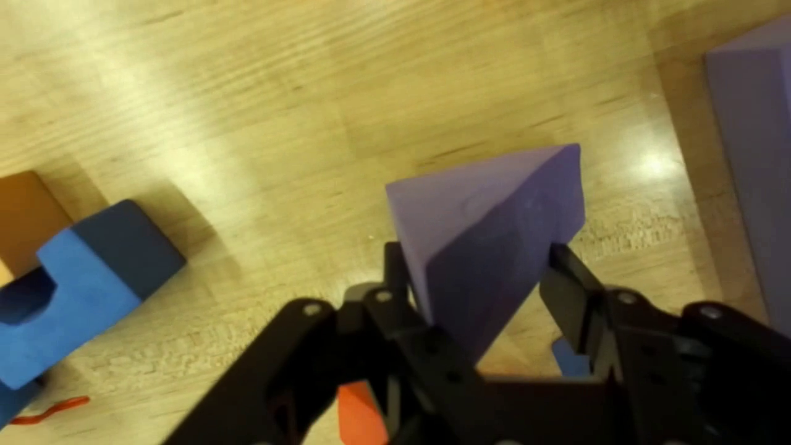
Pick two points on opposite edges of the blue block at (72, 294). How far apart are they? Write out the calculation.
True span ≈ 3.8 cm
Endpoints: (39, 249), (101, 332)
Apparent span = √((101 - 39)² + (332 - 249)²) = 104 px
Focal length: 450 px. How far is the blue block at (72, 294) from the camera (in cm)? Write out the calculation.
Depth = focal length × true span / apparent span = 450 × 3.8 / 104 = 16.4 cm
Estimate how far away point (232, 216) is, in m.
0.197
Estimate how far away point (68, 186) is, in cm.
19.5
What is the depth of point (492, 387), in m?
0.090
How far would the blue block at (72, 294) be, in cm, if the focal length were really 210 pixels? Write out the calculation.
Depth = focal length × true span / apparent span = 210 × 3.8 / 104 = 7.7 cm
